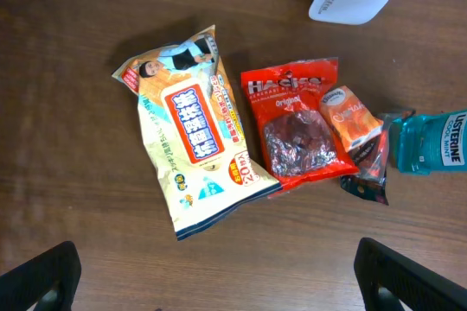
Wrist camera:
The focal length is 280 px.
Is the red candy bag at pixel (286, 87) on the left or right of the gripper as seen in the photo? right
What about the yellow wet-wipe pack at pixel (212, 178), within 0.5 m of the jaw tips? yes
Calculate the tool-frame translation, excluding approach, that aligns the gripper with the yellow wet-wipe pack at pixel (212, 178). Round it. left by 0.01 m / down by 0.10 m
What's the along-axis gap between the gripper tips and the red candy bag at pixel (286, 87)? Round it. 0.27 m
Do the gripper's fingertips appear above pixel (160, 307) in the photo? yes
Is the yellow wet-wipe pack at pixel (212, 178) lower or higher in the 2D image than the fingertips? higher
